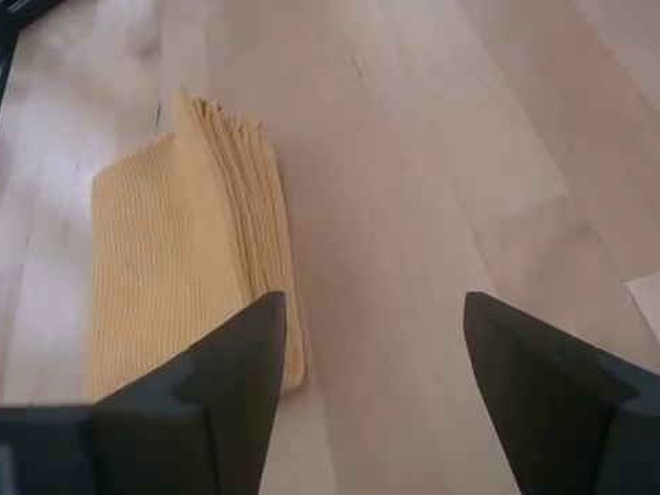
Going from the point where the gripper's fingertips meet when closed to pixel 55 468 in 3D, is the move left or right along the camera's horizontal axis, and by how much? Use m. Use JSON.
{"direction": "left", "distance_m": 0.035}

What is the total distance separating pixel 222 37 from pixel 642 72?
30.4 cm

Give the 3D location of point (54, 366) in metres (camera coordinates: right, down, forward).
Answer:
(-0.184, 0.080, 0.298)

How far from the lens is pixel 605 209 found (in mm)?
190

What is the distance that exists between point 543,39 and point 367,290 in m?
0.17

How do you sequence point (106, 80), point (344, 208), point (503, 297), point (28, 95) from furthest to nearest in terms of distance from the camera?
1. point (28, 95)
2. point (106, 80)
3. point (344, 208)
4. point (503, 297)

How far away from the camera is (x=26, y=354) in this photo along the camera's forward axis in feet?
1.03

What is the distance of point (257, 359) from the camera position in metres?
0.08

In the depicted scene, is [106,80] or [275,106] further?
[106,80]

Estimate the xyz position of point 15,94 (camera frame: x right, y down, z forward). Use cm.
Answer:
(-35.2, -17.2, 50.1)

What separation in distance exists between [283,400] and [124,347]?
99 millimetres

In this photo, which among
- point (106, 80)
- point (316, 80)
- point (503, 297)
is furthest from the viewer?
point (106, 80)

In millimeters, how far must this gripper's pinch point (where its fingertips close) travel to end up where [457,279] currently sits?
107

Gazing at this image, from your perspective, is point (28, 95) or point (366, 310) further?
point (28, 95)

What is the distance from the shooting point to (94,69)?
0.45 metres

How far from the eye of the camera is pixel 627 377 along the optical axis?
62mm

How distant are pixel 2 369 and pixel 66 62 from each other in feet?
1.08

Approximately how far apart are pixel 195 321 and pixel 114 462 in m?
0.20

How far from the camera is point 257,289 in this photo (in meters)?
0.22

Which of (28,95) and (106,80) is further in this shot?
(28,95)

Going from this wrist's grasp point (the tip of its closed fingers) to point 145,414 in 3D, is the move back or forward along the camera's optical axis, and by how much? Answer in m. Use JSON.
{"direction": "back", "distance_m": 0.054}

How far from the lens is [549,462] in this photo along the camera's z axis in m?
0.07

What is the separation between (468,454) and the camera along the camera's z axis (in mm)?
175

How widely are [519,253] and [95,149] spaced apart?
0.35 m

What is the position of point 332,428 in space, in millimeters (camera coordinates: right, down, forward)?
(1, 83, 203)

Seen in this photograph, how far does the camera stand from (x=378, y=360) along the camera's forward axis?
0.21m

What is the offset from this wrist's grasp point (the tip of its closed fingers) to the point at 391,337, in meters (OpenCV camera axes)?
(0.016, 0.023, 0.099)
